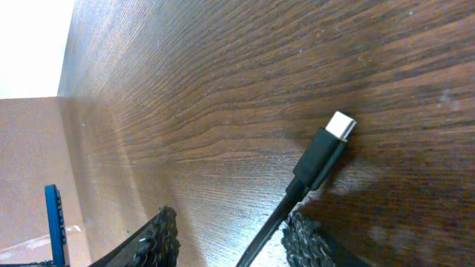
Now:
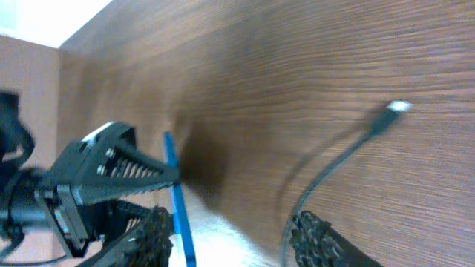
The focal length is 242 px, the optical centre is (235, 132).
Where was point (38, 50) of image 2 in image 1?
[38, 104]
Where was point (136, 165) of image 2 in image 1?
moved
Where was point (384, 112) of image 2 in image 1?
[324, 136]
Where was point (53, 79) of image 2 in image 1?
[58, 127]
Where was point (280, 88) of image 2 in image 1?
[194, 112]
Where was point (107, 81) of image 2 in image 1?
[84, 123]
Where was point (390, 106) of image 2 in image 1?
[329, 126]
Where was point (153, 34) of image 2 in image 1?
[95, 67]
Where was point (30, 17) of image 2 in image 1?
[14, 76]
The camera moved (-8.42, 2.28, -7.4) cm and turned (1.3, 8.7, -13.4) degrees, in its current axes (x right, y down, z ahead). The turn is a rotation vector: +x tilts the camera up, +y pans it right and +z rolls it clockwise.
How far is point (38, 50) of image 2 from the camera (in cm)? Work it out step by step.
In image 1: (38, 104)
Lens distortion: small
Without the rotation = (38, 104) rotated by (-1.3, -8.7, 13.4) degrees = (-17, 50)
Disparity in x = -17 - 38 = -55 px
Pixels from centre = -17 - 235 = -252 px
Depth = (focal length * move right - pixels from centre * move ahead) / disparity = (242 * (-8.42) - (-252) * (-7.4)) / (-55) = (-2037.64 - 1864.8) / (-55) = -3902.44 / (-55) = 71.0 cm
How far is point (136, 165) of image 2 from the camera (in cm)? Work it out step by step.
In image 1: it moved, so can't triangulate
Depth: about 21.8 cm
